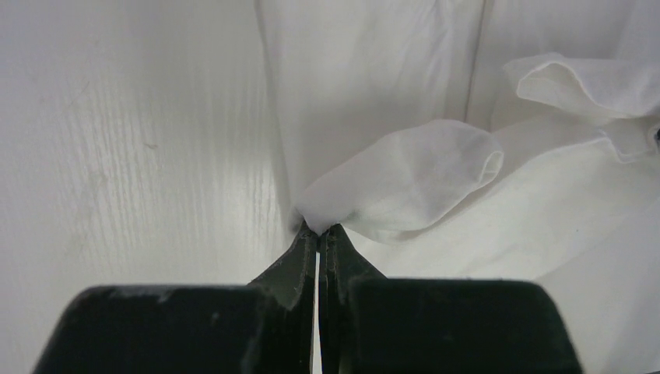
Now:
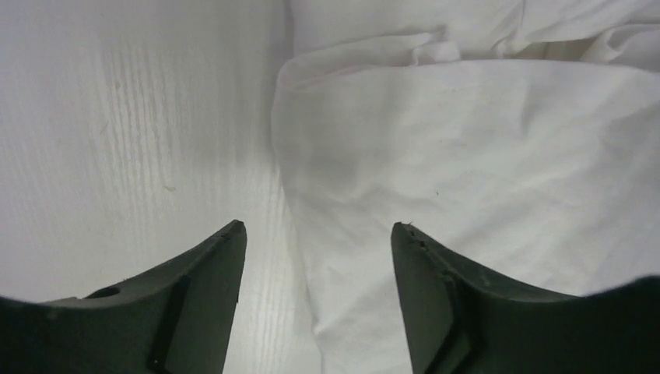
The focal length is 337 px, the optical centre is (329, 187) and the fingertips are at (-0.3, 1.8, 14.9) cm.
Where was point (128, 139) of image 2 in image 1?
[110, 97]
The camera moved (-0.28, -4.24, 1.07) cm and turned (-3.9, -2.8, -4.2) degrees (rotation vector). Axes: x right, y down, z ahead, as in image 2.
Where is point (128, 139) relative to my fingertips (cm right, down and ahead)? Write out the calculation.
In image 1: (110, 97)
Lens distortion: small
Without the rotation = (110, 97) rotated by (3.9, 2.8, 4.2) degrees = (136, 60)
Shift in y = 60 − 139 = -79 px
Pixels from centre = 60 − 187 = -127 px
Depth = (focal length × move down − pixels from centre × move ahead) / shift = (337 × (-4.24) − (-127) × 1.07) / (-79) = (-1428.88 − (-135.89)) / (-79) = -1292.99 / (-79) = 16.4 cm
Right of the camera = (x − centre x) × depth / focal length = (128 − 329) × 16.4 / 337 = -9.8 cm
Down from the camera = (y − centre y) × depth / focal length = (139 − 187) × 16.4 / 337 = -2.3 cm
Offset = (right, down, depth) − fingertips = (-9.8, -2.3, 16.4) − (-0.3, 1.8, 14.9) = (-9.5, -4.1, 1.5) cm
If I closed now, would that point be between the fingertips? no
